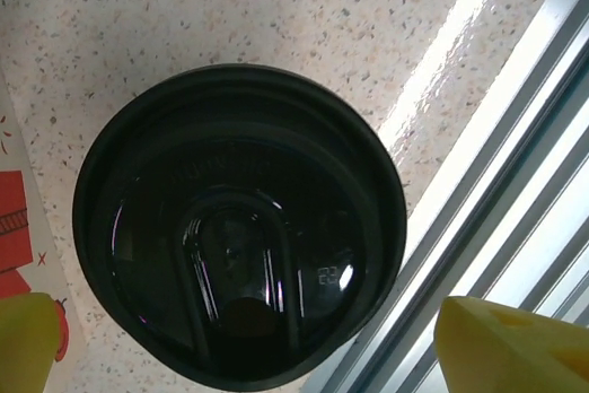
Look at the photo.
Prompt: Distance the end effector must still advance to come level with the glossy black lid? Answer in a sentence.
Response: The axial distance from the jaws to the glossy black lid is 2.2 centimetres.

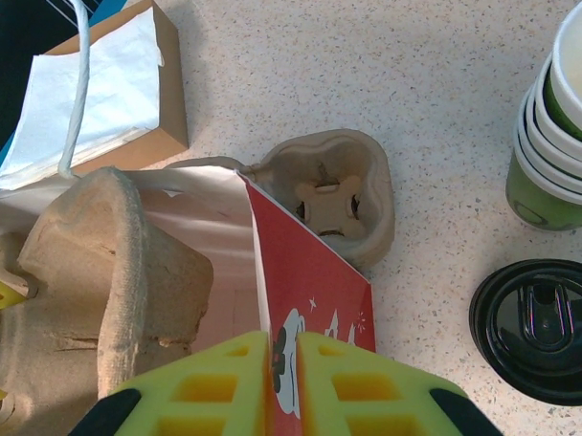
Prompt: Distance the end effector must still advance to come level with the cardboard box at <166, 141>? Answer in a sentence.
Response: The axial distance from the jaws to the cardboard box at <166, 141> is 35.9 centimetres.

